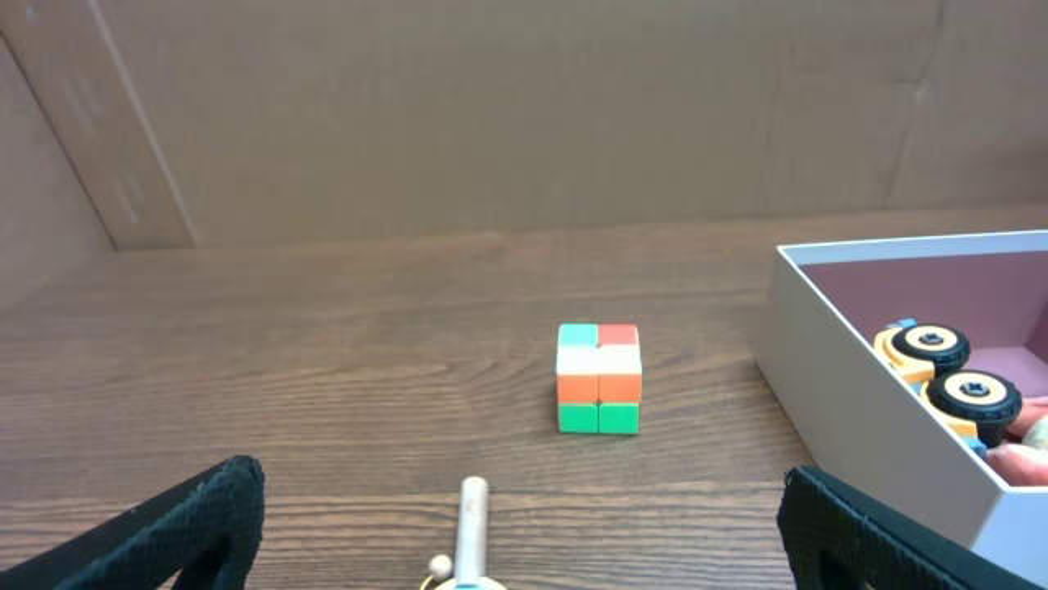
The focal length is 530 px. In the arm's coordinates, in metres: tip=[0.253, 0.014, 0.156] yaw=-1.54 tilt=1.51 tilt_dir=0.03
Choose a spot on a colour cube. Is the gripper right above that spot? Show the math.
Colour cube: at (598, 349)
Spot straight below the gripper: below the image
Gap right in the image ≈ 0.037 m
Gap up in the image ≈ 0.196 m
Image right, in the arm's axes = (cos(yaw), sin(yaw)) = (cos(-1.54), sin(-1.54)) = (0.031, -1.000)
Image up, in the arm's axes = (-sin(yaw), cos(yaw)) = (1.000, 0.031)
Move = gap right × image right + gap up × image up = 0.037 × (0.031, -1.000) + 0.196 × (1.000, 0.031) = (0.197, -0.031) m
Goal = tip + move = (0.253, 0.014) + (0.197, -0.031) = (0.450, -0.017) m
Distance to move = √(0.197² + (-0.031)²) = 0.199 m
Lined up (within 0.02 m)? 0.199 ≥ 0.02, so no
